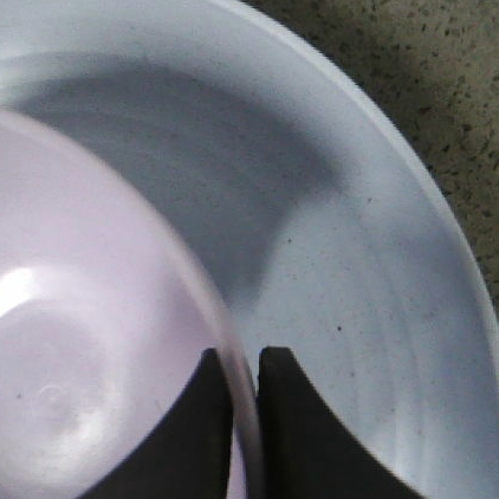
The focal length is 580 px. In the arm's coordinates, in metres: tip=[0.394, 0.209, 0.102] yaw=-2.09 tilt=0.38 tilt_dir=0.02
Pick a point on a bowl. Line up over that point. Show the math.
Bowl: at (30, 278)
Going straight down, the gripper lands at: (248, 388)
Error right in the image ≈ -0.063 m
Error up in the image ≈ 0.018 m
Image right, in the arm's axes = (cos(yaw), sin(yaw)) = (cos(-2.09), sin(-2.09)) = (-0.496, -0.868)
Image up, in the arm's axes = (-sin(yaw), cos(yaw)) = (0.868, -0.496)
Move = error right × image right + error up × image up = -0.063 × (-0.496, -0.868) + 0.018 × (0.868, -0.496) = (0.047, 0.046) m
Target = tip + move = (0.394, 0.209) + (0.047, 0.046) = (0.441, 0.255) m
Length of the move = √(0.047² + 0.046²) = 0.066 m
Lined up before moving (within 0.02 m)? 0.066 ≥ 0.02, so no
